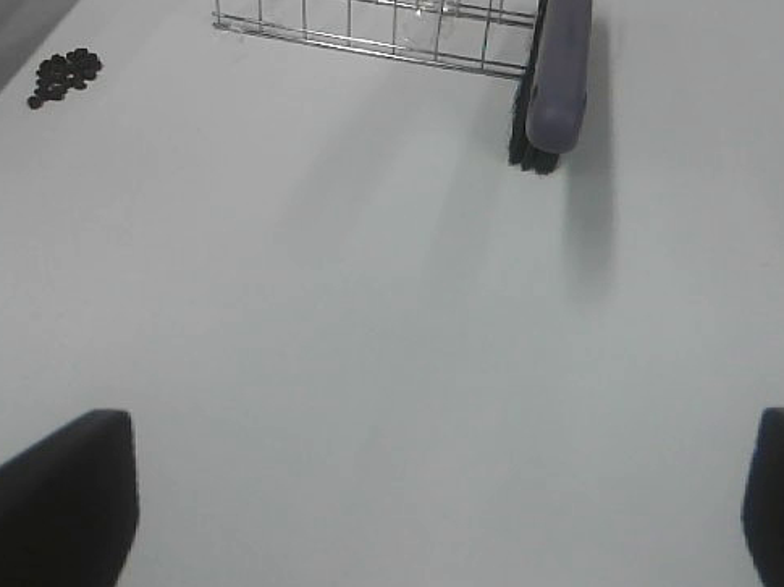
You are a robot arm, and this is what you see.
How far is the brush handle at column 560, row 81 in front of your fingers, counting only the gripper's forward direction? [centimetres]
29.8cm
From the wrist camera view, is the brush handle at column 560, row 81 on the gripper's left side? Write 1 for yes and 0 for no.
0
